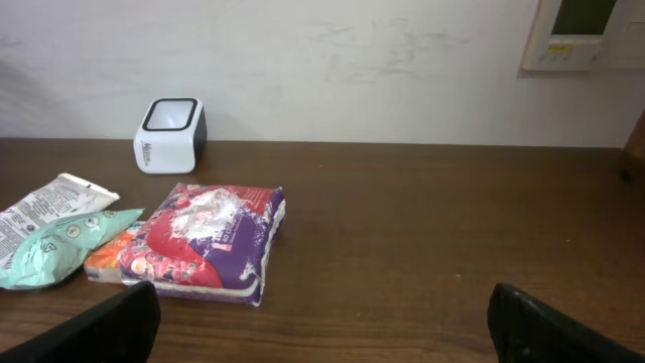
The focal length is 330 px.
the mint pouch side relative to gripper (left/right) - left
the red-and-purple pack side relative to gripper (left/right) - left
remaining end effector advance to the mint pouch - 16 centimetres
